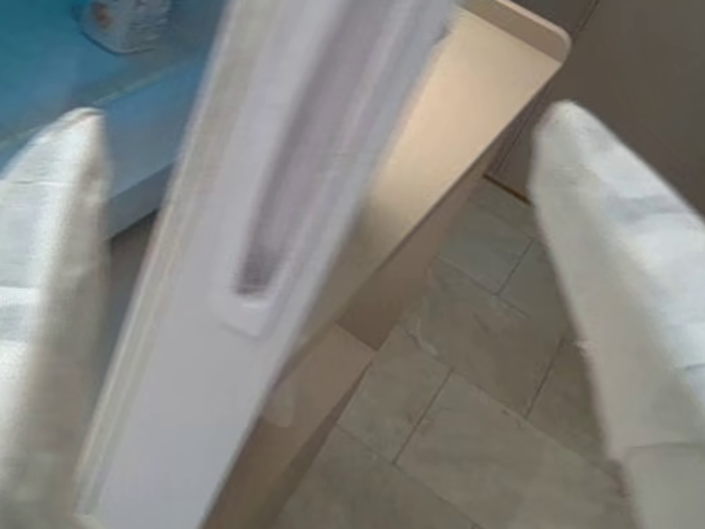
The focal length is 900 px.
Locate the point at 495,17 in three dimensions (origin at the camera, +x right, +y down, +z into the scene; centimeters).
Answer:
(15.5, -27.4, 99.2)

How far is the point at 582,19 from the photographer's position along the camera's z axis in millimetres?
2144

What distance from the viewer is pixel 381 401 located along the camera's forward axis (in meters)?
1.760

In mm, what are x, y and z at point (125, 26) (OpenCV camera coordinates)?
(-146, -153, 554)

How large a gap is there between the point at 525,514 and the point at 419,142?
45.57 inches

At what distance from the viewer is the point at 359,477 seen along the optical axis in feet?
5.303

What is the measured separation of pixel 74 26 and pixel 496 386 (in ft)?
4.911

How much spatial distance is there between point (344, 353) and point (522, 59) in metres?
0.490

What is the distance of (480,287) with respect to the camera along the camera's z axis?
2137 millimetres

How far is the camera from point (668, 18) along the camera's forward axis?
2.062 metres

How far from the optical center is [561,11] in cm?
215.4

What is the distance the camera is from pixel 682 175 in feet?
7.260

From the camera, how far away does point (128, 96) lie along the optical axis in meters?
0.543

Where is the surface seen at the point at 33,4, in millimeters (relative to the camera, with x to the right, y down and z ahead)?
(-217, -177, 578)

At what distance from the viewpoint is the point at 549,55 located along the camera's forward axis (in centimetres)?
98.7
